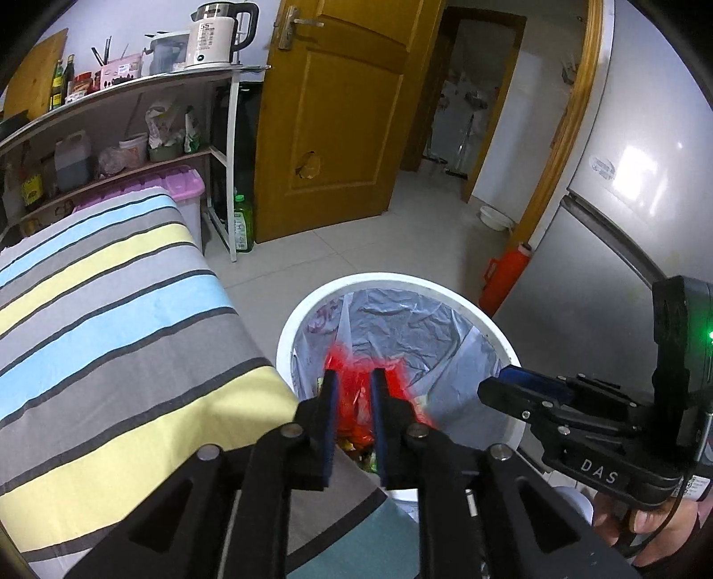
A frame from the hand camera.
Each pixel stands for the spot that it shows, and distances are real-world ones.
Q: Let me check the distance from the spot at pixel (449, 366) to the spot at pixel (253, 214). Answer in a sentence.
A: My estimate is 0.963 metres.
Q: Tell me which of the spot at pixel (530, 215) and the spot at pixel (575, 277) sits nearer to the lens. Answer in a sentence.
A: The spot at pixel (575, 277) is nearer.
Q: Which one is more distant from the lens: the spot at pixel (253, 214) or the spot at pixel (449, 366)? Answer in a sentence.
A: It's the spot at pixel (253, 214).
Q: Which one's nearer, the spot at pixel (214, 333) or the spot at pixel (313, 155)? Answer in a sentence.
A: It's the spot at pixel (214, 333).
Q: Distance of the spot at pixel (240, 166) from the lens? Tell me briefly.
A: About 0.894 metres.
